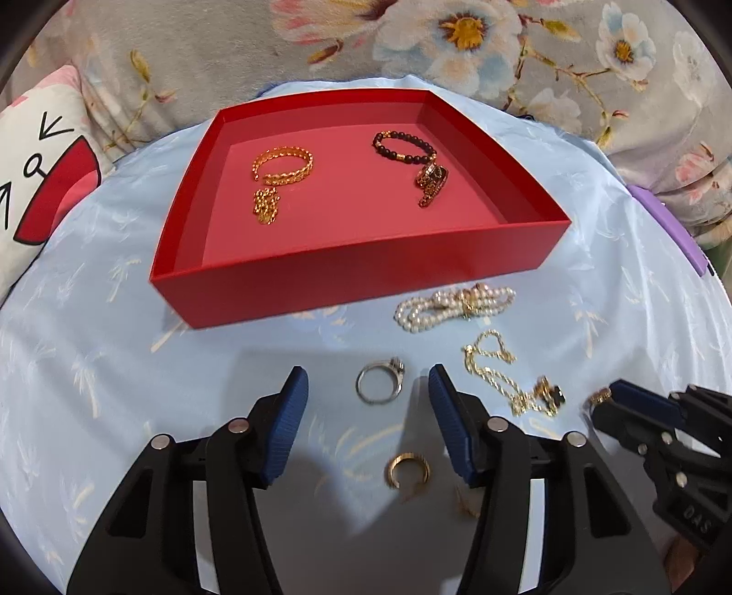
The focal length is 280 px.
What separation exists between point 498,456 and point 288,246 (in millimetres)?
165

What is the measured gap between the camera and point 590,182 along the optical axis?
265 millimetres

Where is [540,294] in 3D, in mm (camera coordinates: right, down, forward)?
(118, -2, 166)

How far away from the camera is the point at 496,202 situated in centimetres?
21.5

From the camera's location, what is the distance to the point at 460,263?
0.494 feet

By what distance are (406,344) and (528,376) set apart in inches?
2.75

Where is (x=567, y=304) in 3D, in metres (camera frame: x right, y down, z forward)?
(0.141, 0.005, 0.161)

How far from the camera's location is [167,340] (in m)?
0.13

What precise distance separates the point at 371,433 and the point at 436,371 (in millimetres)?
39

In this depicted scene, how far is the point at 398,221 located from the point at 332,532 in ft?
0.63

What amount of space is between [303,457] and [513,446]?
83mm

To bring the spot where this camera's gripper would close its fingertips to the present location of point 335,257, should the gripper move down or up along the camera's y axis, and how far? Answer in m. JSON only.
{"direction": "up", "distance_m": 0.052}

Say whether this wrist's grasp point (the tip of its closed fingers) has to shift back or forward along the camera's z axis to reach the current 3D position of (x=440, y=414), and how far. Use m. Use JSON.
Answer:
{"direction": "back", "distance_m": 0.032}

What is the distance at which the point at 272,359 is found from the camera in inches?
5.19

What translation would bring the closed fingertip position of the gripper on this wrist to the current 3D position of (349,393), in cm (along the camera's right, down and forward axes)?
(-0.8, 0.9, -0.7)

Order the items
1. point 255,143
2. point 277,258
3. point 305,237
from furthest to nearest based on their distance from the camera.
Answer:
point 255,143
point 305,237
point 277,258

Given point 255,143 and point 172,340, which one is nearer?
point 172,340

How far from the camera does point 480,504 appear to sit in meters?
0.09

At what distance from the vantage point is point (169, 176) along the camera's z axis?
0.24 m

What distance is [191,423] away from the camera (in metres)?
0.11

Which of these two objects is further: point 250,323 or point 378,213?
point 378,213

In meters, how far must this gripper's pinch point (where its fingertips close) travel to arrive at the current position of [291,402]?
0.04

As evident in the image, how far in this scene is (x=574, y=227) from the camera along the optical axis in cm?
21.6

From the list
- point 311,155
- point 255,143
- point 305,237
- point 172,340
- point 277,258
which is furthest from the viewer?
point 255,143

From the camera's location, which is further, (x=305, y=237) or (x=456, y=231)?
(x=305, y=237)

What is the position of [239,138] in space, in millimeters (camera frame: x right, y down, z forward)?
(-143, -179, 258)
